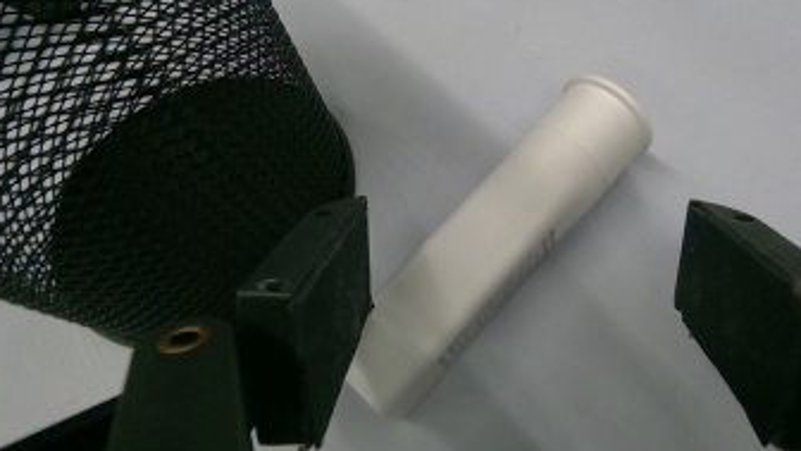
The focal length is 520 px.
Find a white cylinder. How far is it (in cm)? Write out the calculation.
Position in the image: (446, 289)
Edges: (358, 392), (625, 94)
Size in pixels = √((625 - 358)² + (392 - 94)²) = 400 px
Actual size ≈ 9.0 cm
Depth = focal length × actual size / size in pixels = 520 × 9.0 / 400 = 11.7 cm
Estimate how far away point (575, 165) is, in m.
0.118
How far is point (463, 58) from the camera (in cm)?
16.4
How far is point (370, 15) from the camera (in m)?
0.176
